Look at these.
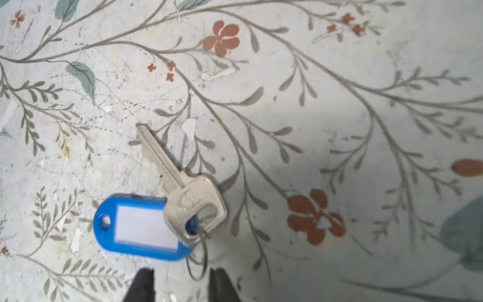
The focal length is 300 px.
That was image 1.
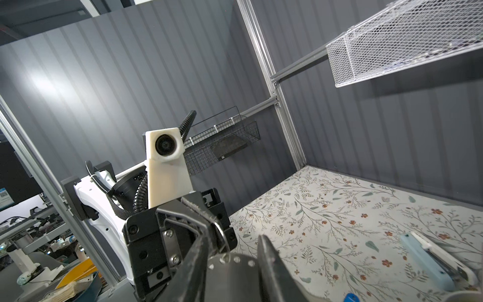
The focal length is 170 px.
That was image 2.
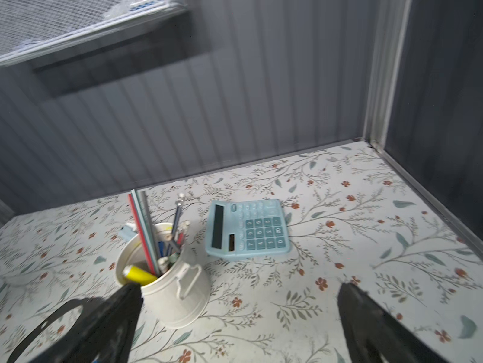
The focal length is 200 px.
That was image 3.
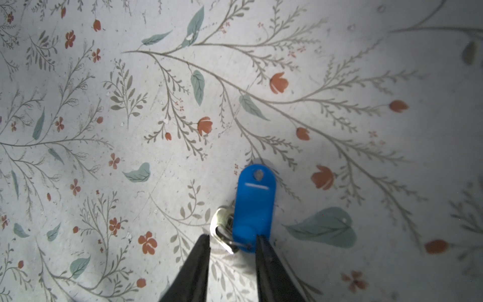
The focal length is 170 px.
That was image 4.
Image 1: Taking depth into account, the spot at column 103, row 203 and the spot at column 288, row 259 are 3.2 in apart.
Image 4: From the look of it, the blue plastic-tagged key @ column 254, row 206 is 3.8 in from the camera.
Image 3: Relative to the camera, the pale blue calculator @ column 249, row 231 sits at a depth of 14.7 in.
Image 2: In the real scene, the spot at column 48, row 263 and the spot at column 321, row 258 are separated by 60.0 in, point to point.
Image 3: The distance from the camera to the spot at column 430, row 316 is 9.7 in.
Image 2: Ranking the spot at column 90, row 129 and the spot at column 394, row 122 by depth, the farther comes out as the spot at column 90, row 129.
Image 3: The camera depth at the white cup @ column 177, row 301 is 10.7 in.
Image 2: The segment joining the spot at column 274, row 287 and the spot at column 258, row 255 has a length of 0.9 in.
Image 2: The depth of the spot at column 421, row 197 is 18.3 in.
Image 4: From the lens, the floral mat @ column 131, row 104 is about 5.4 in away.
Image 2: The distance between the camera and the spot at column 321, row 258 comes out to 17.2 in.
